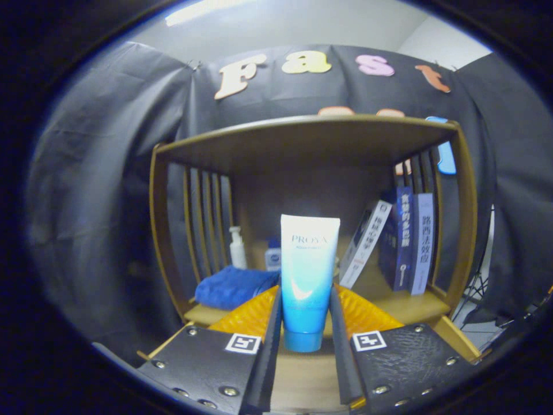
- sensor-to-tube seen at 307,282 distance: 0.11 metres.
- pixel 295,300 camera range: 0.11 metres.
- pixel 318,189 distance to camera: 0.58 metres.
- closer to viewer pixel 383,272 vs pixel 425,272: Pixel 425,272.
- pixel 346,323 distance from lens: 0.07 metres.
